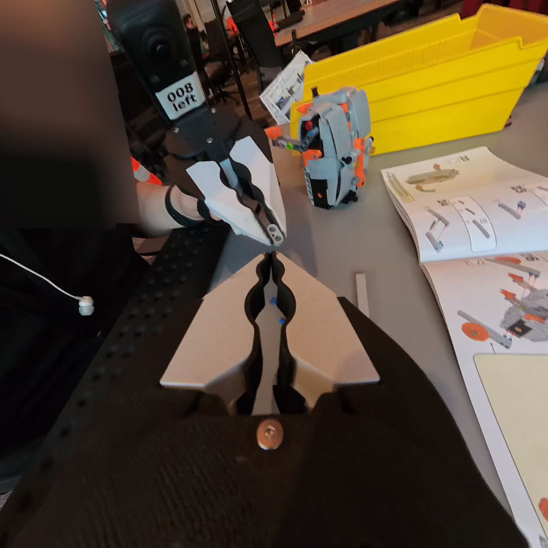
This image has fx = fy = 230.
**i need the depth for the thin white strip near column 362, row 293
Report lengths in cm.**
20.8 cm.

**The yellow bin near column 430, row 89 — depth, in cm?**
28.3 cm.

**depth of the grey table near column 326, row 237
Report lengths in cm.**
27.8 cm.

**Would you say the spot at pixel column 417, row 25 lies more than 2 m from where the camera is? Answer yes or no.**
Yes.

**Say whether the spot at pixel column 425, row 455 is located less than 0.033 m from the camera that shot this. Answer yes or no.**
No.

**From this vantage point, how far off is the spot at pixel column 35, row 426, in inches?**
8.9 in.

